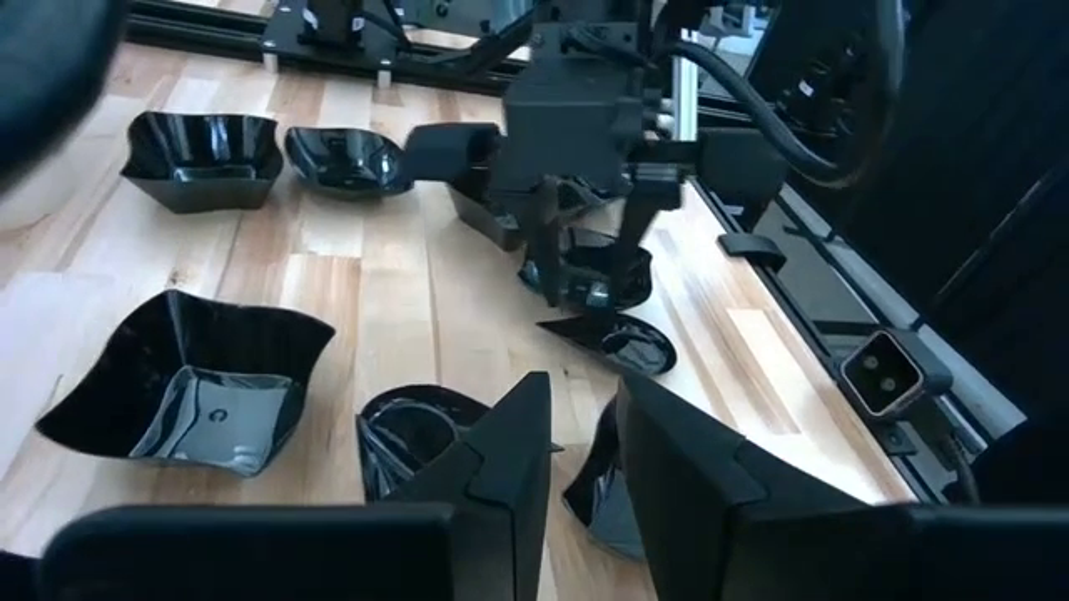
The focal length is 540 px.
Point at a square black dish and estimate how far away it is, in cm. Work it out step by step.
Pixel: (187, 398)
Edge pixels: (170, 463), (199, 299)
Size in pixels = sqrt((199 - 170)^2 + (463 - 299)^2) = 167 px
Physical size: about 7.6 cm
Depth = focal length * physical size / size in pixels = 540 * 7.6 / 167 = 24.6 cm
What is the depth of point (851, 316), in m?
1.938
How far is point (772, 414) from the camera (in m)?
0.340
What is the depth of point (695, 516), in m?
0.068
